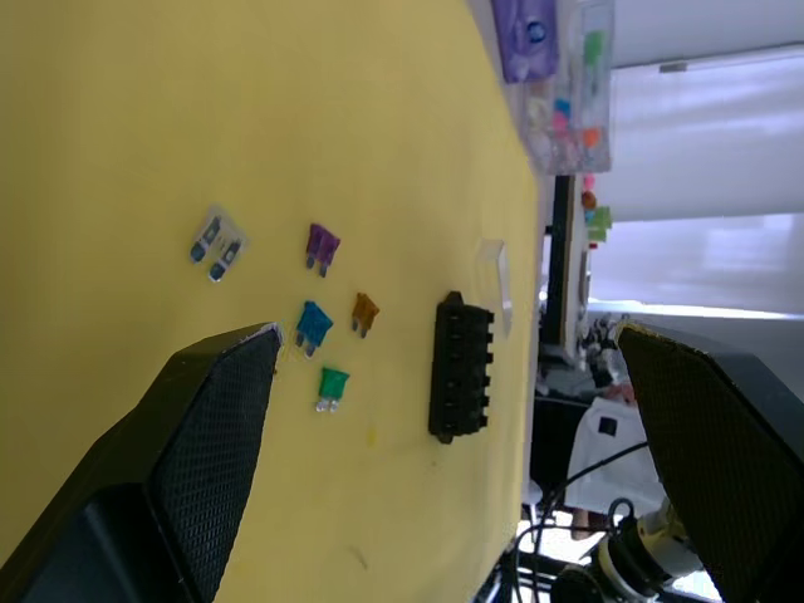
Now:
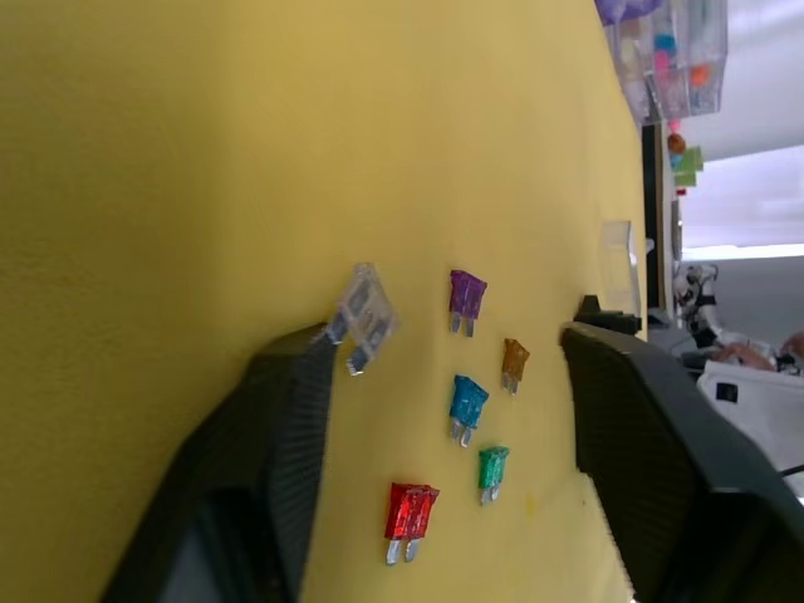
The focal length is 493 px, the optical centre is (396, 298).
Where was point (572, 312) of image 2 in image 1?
[437, 301]
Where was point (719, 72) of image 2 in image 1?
[605, 138]
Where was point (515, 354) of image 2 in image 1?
[365, 306]
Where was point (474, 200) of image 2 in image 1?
[339, 181]
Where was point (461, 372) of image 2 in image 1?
[311, 299]
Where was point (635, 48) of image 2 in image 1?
[540, 107]
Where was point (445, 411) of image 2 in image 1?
[293, 325]
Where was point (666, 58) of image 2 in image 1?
[563, 119]
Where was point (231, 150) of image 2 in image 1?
[148, 96]
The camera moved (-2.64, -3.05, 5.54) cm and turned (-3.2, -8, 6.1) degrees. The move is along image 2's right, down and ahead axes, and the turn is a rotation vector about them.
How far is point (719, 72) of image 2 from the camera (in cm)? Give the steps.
Same point in image 1: (605, 138)
Lens distortion: too large to triangulate
Depth by eye ≈ 58.9 cm
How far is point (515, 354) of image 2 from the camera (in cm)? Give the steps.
Same point in image 1: (365, 306)
Lens distortion: small
With the camera's turn undone = (365, 306) rotated by (3.2, 8, -6.1) degrees = (433, 278)
Disparity in x = 433 − 515 = -82 px
Pixels from centre = 433 − 396 = 37 px
Depth = (focal length × move right − pixels from centre × move ahead) ÷ disparity = (493 × (-2.64) − 37 × 5.54) ÷ (-82) = (-1301.52 − 204.98) ÷ (-82) = -1506.5 ÷ (-82) = 18.4 cm
